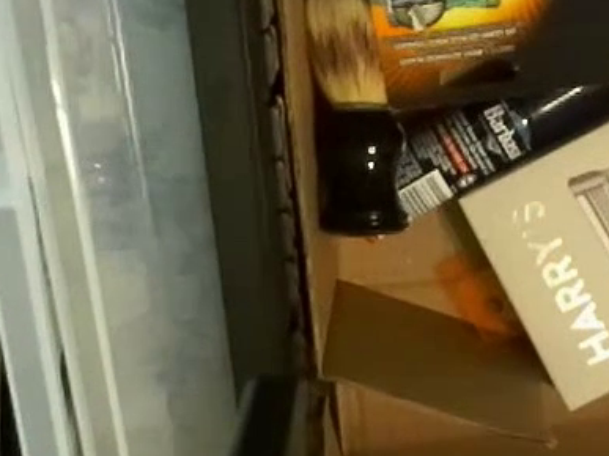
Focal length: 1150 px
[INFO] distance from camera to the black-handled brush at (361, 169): 0.48 metres
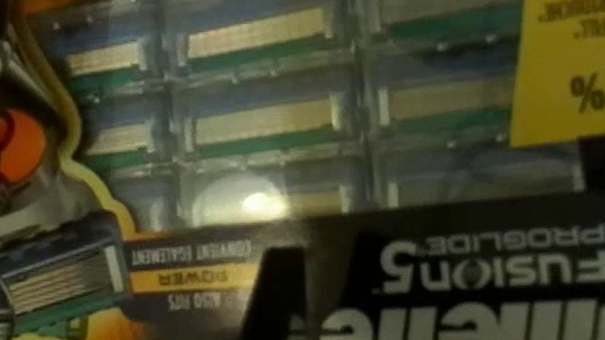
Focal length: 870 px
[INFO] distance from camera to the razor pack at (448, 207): 0.15 metres
